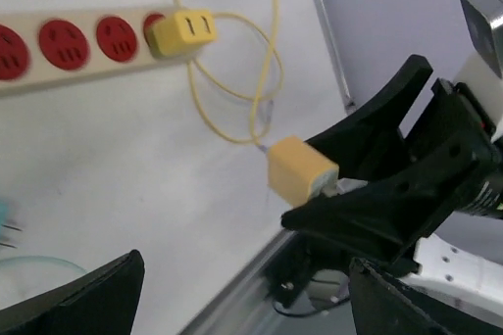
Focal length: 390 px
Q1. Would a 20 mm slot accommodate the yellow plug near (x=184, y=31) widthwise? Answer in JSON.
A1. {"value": false}

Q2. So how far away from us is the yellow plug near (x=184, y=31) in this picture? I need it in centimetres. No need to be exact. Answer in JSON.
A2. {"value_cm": 30}

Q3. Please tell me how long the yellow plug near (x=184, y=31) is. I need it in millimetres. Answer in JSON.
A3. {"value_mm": 58}

